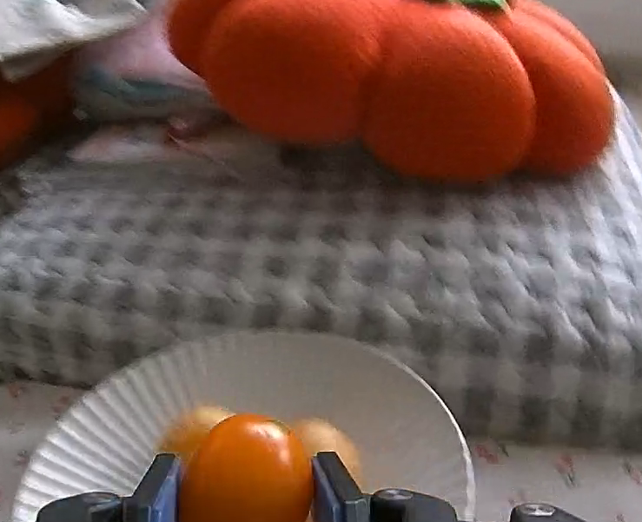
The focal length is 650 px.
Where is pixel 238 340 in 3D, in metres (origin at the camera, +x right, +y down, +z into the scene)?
(-0.046, 0.045, 0.359)

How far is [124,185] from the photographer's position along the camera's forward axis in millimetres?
494

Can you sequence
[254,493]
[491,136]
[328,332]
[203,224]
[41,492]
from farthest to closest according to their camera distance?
[203,224] → [491,136] → [328,332] → [41,492] → [254,493]

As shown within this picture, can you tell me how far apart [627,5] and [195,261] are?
207.8 cm

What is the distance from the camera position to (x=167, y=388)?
0.344 meters

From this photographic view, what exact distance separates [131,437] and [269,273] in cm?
12.4

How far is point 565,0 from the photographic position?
1969mm

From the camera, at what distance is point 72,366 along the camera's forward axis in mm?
389

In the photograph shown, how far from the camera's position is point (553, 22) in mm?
487

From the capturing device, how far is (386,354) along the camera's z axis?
0.334 metres

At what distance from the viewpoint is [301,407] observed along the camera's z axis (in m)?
0.335

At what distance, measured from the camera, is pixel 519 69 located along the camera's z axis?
15.73 inches

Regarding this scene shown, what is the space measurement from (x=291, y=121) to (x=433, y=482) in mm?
249

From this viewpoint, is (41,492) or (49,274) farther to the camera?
(49,274)

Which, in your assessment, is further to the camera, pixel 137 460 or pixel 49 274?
pixel 49 274

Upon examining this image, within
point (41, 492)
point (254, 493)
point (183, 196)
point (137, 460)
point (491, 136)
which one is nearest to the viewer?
point (254, 493)

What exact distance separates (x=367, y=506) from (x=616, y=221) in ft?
1.172

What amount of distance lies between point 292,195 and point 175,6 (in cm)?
18.7

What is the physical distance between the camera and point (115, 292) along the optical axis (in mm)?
386

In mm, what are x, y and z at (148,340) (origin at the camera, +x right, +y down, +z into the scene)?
(-103, 47, 376)

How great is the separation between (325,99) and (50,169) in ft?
0.825

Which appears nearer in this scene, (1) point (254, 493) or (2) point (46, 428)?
(1) point (254, 493)

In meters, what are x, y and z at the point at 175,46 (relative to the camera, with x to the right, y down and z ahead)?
(-0.112, -0.173, 0.488)
